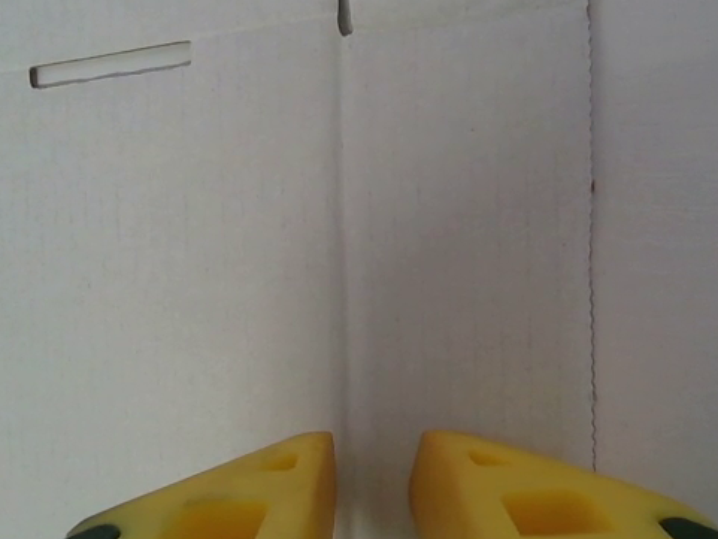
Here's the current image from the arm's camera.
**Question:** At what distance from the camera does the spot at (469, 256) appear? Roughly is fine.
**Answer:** Looks like 0.08 meters.

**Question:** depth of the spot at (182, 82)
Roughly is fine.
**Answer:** Depth: 0.10 meters.

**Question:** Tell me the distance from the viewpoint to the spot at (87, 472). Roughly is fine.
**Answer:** Estimated at 0.11 meters.

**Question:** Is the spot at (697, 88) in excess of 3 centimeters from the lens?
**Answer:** yes

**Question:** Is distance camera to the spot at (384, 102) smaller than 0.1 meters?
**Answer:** yes

